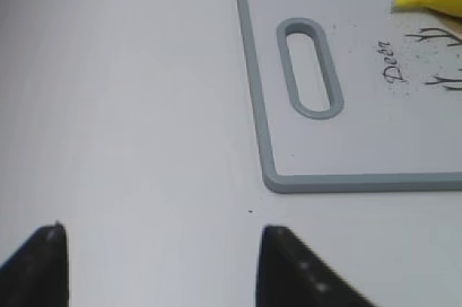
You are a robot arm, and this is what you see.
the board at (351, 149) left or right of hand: Right
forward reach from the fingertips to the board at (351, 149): 26.5 centimeters
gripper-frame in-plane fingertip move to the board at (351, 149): Right: 13.9 centimeters and down: 8.7 centimeters
